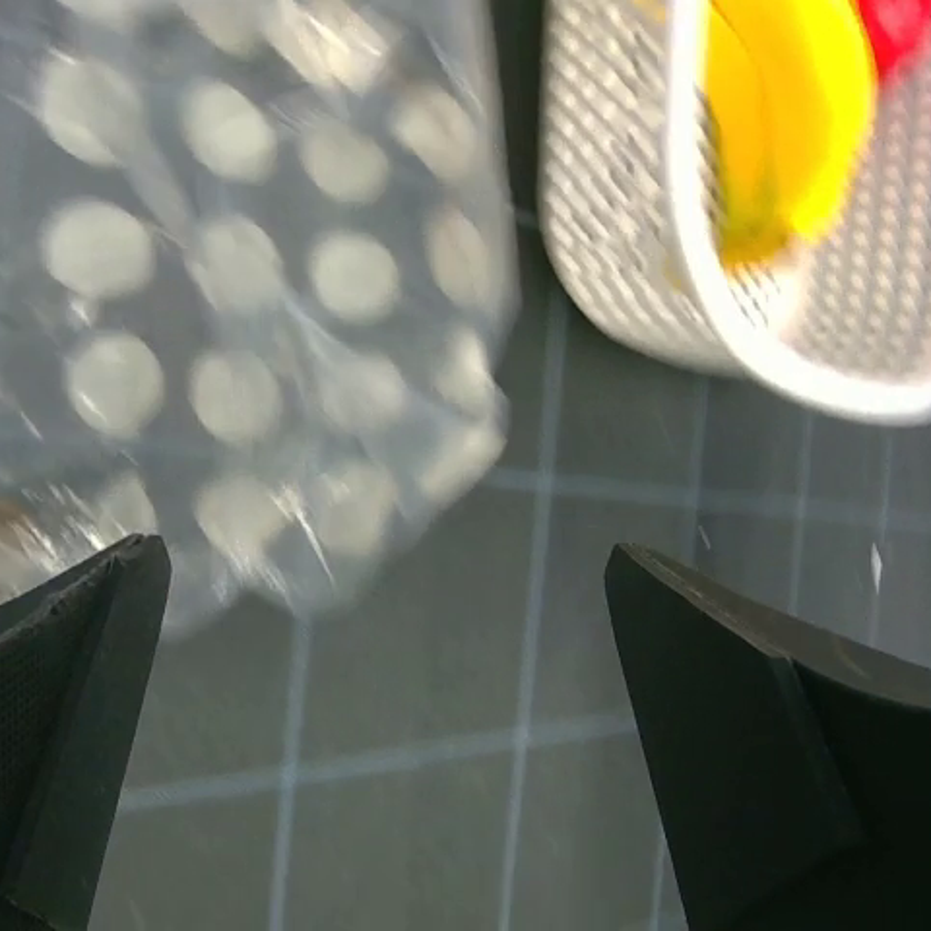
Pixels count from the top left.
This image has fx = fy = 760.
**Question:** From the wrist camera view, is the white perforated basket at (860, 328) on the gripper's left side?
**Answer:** nope

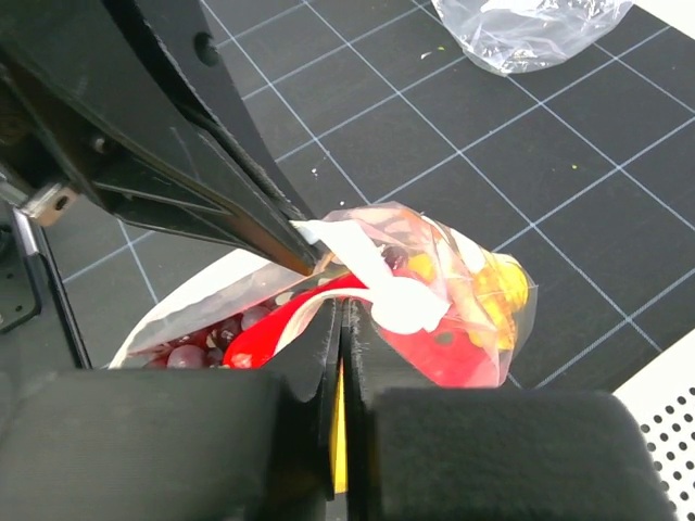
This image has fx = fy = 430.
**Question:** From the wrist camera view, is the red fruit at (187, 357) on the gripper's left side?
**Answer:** yep

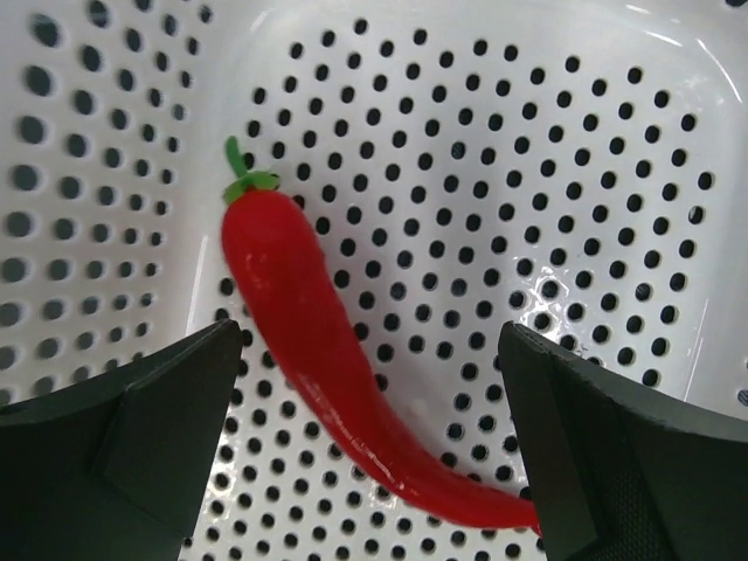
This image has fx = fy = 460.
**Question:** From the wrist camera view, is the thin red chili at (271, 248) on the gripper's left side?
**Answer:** yep

